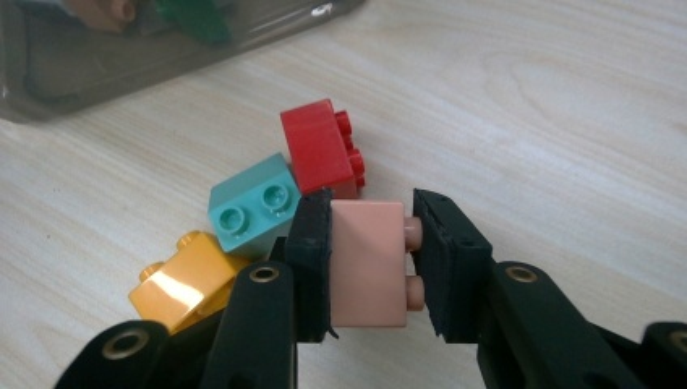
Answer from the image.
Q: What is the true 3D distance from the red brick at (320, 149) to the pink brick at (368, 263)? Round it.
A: Roughly 2 inches in a straight line.
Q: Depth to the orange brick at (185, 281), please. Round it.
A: It's about 4 inches away.
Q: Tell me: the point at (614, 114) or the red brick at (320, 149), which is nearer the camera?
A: The red brick at (320, 149) is closer to the camera.
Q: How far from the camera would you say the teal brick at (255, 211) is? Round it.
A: Its depth is about 5 inches.
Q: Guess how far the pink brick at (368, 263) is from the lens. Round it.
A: It's roughly 3 inches from the lens.
